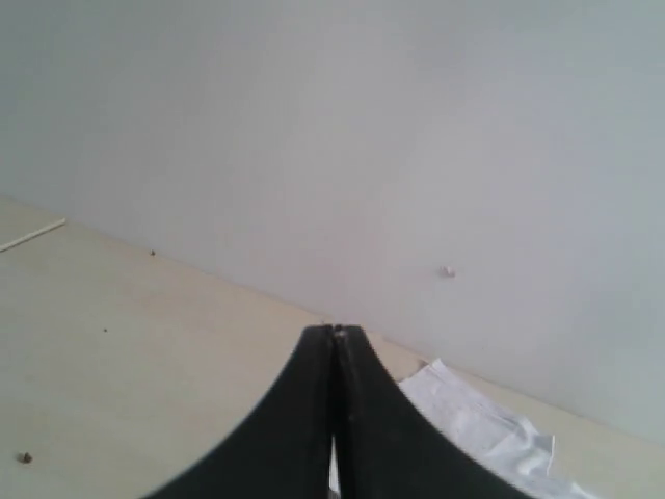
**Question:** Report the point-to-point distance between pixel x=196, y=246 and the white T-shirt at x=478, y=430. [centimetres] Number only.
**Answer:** 42.2

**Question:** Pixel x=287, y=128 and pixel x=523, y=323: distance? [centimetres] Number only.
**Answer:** 40.2

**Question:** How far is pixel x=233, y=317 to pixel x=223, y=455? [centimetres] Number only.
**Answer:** 57.9

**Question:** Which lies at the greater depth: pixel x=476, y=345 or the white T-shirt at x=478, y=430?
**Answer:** pixel x=476, y=345

